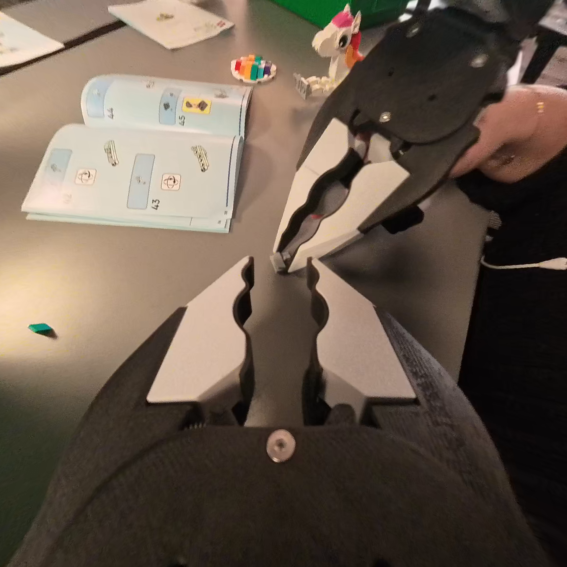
Question: What is the depth value of the spot at pixel column 524, row 69, in centimeters?
Answer: 75.2 cm

Question: What's the camera depth reading for the spot at pixel column 343, row 298, in centimeters?
Answer: 9.9 cm

Question: Am I right that the spot at pixel column 509, row 156 is closer to the camera than the spot at pixel column 526, row 474, or not? True or false?
Answer: False

Question: What's the depth of the spot at pixel column 52, row 350 in this frame, in centimeters?
Answer: 15.8 cm

Question: Depth of the spot at pixel column 512, row 113 from the viewer, in centimeters?
Answer: 14.3 cm

